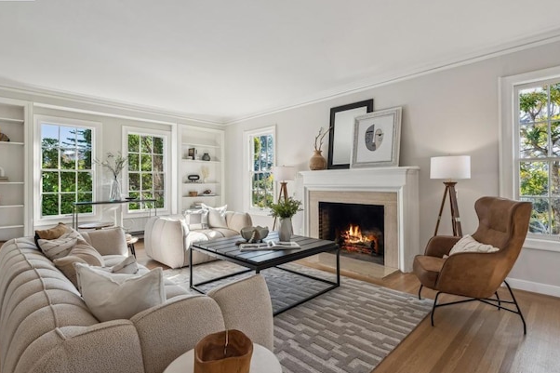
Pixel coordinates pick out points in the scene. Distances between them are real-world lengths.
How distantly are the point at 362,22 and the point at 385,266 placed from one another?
2.91 metres

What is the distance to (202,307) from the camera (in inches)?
47.2

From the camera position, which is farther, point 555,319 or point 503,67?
point 503,67

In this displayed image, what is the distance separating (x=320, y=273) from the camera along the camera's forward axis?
146 inches

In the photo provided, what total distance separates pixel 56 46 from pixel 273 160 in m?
3.51

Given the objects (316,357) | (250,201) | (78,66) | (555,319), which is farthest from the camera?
(250,201)

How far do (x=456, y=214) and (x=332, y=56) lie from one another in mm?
2282

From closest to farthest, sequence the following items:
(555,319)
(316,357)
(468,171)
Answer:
(316,357) → (555,319) → (468,171)

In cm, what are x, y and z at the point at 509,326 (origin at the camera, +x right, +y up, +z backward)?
(181, -111, -229)

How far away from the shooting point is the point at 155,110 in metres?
5.70

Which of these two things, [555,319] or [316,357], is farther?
[555,319]

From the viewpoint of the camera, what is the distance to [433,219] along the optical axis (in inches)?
143

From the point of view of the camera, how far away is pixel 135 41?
304 centimetres

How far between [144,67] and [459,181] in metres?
4.10

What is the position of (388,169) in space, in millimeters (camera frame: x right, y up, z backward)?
(1403, 217, -3761)

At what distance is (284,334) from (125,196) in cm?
447

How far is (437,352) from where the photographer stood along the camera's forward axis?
1975 millimetres

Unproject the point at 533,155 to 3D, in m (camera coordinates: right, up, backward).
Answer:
(2.69, 0.33, -3.05)

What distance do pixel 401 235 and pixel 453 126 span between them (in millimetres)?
1475

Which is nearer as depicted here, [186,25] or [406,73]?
[186,25]

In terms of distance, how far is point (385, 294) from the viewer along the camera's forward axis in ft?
9.73

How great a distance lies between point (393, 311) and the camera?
259 cm

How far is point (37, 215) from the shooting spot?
4.72 m
